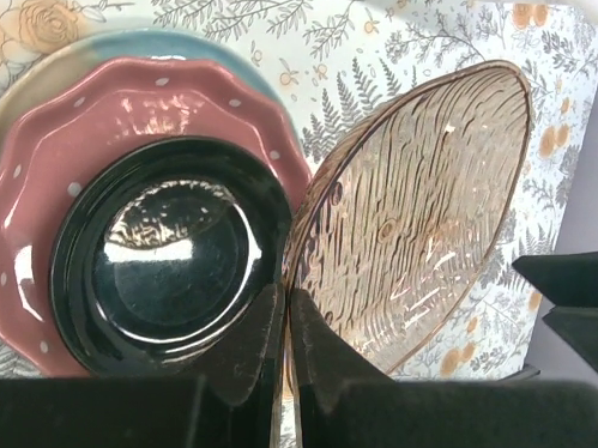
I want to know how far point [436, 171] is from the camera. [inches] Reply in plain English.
The picture puts point [436, 171] at a depth of 7.1 in.
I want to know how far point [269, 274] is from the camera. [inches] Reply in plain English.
The picture puts point [269, 274] at a depth of 12.1 in.
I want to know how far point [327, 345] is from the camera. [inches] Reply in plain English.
The picture puts point [327, 345] at a depth of 3.7 in.
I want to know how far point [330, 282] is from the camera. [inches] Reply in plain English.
The picture puts point [330, 282] at a depth of 6.2 in.
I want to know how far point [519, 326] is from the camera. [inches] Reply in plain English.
The picture puts point [519, 326] at a depth of 26.9 in.
